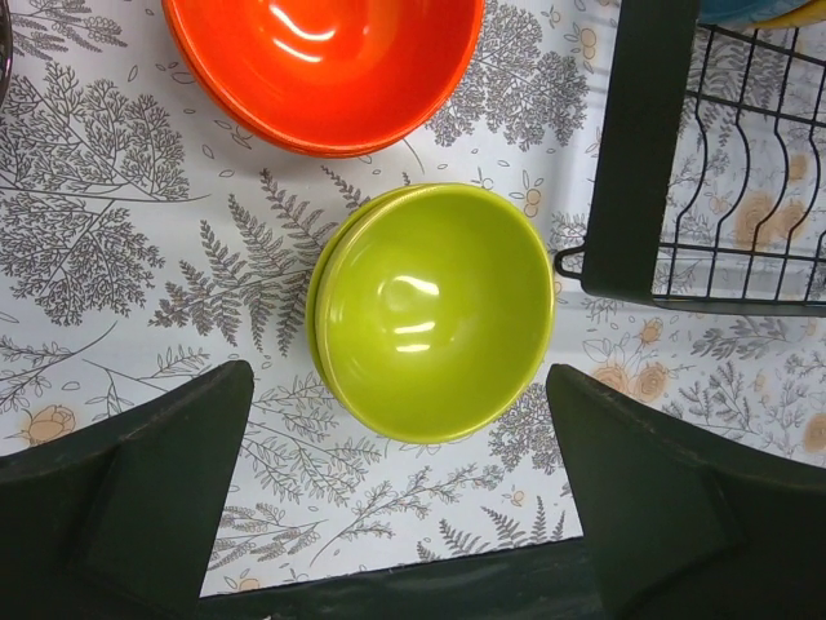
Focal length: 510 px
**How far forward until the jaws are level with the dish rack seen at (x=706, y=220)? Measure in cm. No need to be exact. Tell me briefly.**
19cm forward.

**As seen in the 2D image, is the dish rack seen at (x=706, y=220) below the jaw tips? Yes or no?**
No.

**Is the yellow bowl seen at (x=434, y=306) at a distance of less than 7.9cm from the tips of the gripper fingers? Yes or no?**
No

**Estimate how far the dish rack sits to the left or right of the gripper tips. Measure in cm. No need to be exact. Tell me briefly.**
My estimate is 21cm to the right.

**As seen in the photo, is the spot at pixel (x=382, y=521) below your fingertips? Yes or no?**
Yes.

